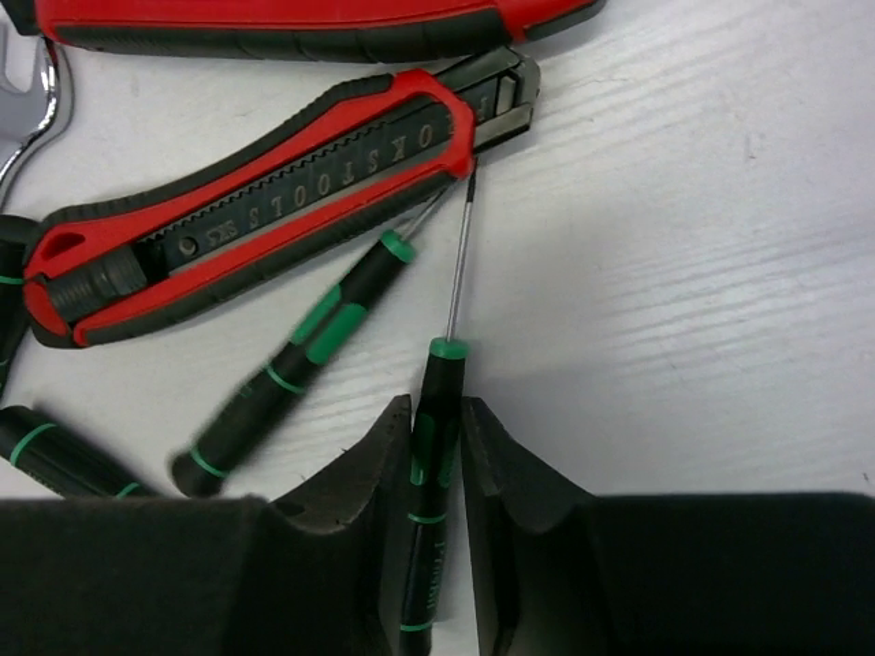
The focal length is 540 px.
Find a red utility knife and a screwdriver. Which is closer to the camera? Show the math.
Red utility knife: at (335, 30), depth ≈ 11.9 cm
Screwdriver: at (275, 390), depth ≈ 15.0 cm
Compare the depths: 11.9 < 15.0
Answer: red utility knife
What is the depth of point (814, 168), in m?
0.121
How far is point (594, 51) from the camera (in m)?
0.124
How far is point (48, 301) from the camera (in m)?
0.150
